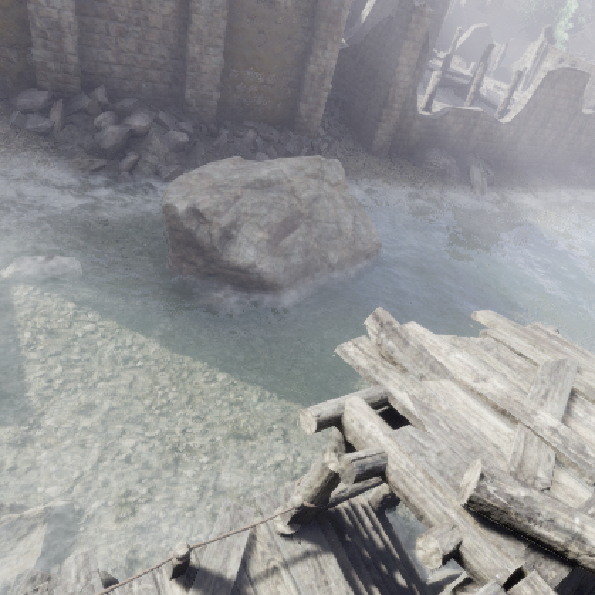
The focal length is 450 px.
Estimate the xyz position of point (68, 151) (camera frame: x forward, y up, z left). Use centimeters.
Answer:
(1741, 502, 781)

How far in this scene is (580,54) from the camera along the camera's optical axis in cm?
6881

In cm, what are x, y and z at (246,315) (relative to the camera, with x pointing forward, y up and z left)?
(1427, -61, 148)

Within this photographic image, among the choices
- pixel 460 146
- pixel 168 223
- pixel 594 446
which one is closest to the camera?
pixel 594 446

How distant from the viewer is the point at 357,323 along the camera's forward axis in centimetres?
1547

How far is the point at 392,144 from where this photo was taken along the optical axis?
26.1 meters

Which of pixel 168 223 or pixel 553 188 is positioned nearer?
pixel 168 223

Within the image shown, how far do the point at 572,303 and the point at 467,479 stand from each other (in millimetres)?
20818

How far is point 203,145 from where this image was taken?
20.3 metres

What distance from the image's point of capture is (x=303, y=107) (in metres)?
21.7

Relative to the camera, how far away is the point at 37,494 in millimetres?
8908

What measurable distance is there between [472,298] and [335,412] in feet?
50.6

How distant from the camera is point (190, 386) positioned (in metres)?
11.7

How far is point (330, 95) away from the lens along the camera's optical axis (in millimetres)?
27356

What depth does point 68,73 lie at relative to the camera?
1787 cm

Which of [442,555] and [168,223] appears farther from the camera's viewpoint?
[168,223]

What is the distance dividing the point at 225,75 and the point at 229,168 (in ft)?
24.0

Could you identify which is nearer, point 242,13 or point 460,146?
point 242,13

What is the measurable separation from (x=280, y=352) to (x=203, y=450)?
394 centimetres

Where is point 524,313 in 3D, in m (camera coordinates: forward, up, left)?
(18.86, -0.70, -10.04)

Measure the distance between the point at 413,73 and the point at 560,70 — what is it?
38.7ft

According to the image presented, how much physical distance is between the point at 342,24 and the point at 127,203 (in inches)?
466

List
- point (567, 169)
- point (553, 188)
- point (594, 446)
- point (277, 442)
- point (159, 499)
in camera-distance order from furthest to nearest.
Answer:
1. point (567, 169)
2. point (553, 188)
3. point (277, 442)
4. point (159, 499)
5. point (594, 446)
